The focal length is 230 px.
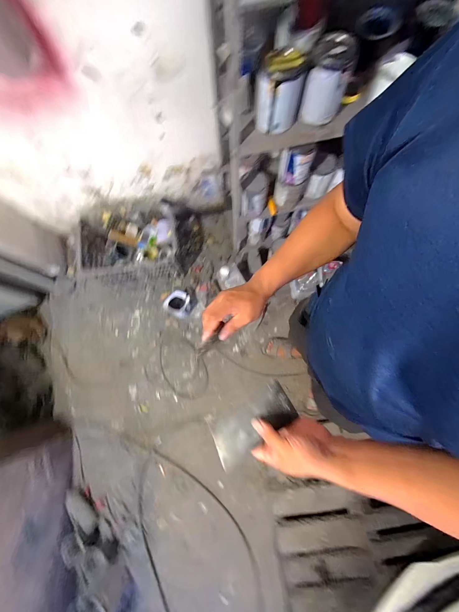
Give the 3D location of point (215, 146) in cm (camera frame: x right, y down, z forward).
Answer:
(-6.5, -71.9, 104.9)

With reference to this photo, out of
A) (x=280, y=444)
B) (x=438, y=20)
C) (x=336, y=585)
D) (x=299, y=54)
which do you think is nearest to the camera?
(x=280, y=444)

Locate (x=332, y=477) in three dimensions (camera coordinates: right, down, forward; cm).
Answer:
(13.7, 22.7, 30.8)

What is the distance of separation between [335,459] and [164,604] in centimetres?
152.8

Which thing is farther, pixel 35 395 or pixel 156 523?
pixel 35 395

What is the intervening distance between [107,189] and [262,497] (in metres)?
1.736

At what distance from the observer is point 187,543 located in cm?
110.2

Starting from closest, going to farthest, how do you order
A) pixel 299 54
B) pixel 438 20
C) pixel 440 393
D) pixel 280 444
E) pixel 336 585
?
pixel 440 393
pixel 280 444
pixel 299 54
pixel 438 20
pixel 336 585

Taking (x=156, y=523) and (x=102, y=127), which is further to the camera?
(x=156, y=523)

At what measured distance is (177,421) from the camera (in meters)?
1.264

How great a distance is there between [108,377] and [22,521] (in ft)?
2.097

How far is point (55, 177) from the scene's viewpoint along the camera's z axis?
3.413ft

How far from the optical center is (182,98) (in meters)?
0.839

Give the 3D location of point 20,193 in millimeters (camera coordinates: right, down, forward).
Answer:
(-956, -515, 1062)

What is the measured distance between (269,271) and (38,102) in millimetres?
970

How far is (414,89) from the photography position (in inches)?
7.95

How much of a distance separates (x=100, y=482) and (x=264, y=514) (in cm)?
84.4

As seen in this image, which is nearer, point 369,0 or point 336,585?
point 369,0

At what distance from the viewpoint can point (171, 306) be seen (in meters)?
1.258

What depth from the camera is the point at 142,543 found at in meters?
1.185

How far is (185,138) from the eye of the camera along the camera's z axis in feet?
3.201

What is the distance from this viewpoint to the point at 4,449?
3.292ft

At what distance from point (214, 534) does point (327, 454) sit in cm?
117.2
